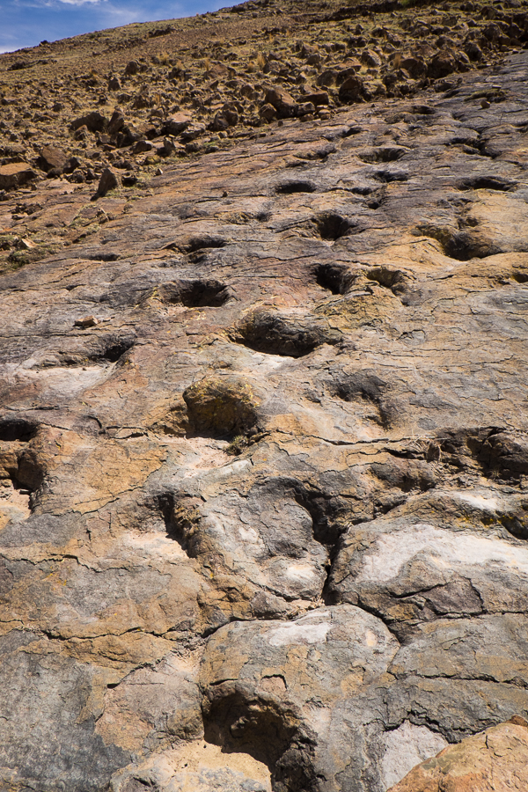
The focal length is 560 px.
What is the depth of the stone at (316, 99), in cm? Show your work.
Edges: (304, 100), (328, 96)
Physical size ~ 32.8 cm
Size in the image = sqrt((328 - 304)**2 + (100 - 96)**2) = 24 px
Distance from the camera = focal length * physical size / size in the image = 560 * 32.8 / 24 = 765.3 cm
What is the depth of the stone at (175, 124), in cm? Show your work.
Edges: (165, 133), (190, 115)
Physical size ~ 40.4 cm
Size in the image = sqrt((190 - 165)**2 + (133 - 115)**2) = 31 px
Distance from the camera = focal length * physical size / size in the image = 560 * 40.4 / 31 = 729.8 cm
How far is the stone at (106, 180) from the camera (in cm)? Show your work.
Edges: (110, 167), (99, 196)
Physical size ~ 31.6 cm
Size in the image = sqrt((110 - 99)**2 + (196 - 167)**2) = 31 px
Distance from the camera = focal length * physical size / size in the image = 560 * 31.6 / 31 = 570.8 cm
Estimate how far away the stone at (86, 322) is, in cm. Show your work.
Edges: (74, 325), (98, 320)
Physical size ~ 15.7 cm
Size in the image = sqrt((98 - 74)**2 + (325 - 320)**2) = 25 px
Distance from the camera = focal length * physical size / size in the image = 560 * 15.7 / 25 = 351.7 cm
